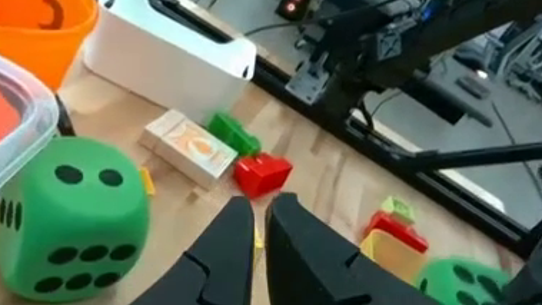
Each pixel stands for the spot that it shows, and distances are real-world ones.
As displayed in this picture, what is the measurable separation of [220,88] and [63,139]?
0.252 meters

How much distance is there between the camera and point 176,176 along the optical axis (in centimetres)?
46.1

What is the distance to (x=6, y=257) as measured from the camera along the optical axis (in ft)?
0.874

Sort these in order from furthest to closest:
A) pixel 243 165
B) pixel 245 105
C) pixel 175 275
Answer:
1. pixel 245 105
2. pixel 243 165
3. pixel 175 275

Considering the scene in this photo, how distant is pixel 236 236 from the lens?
0.082 m

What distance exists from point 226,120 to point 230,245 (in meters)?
0.464

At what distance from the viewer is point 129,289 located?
1.090 feet

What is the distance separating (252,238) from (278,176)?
16.96 inches

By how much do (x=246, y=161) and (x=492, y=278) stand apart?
9.76 inches

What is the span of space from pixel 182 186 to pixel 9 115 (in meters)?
0.244

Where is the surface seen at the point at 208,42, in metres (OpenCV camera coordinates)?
(-0.087, -0.151, 0.623)

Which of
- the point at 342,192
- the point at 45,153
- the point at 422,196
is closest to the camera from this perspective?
the point at 45,153

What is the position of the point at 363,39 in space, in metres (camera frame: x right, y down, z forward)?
(0.133, -0.166, 0.691)

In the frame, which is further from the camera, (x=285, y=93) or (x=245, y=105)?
(x=285, y=93)

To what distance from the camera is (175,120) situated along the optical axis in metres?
0.499

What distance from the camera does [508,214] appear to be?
0.832 m

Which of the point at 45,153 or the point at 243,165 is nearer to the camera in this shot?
the point at 45,153

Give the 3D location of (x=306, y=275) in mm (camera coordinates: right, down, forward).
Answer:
(5, 18, 72)

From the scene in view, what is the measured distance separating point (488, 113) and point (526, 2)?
669mm

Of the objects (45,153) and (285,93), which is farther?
(285,93)

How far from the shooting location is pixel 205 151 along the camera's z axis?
487 millimetres

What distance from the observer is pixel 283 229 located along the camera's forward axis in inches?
3.40

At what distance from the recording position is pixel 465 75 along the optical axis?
1356 millimetres
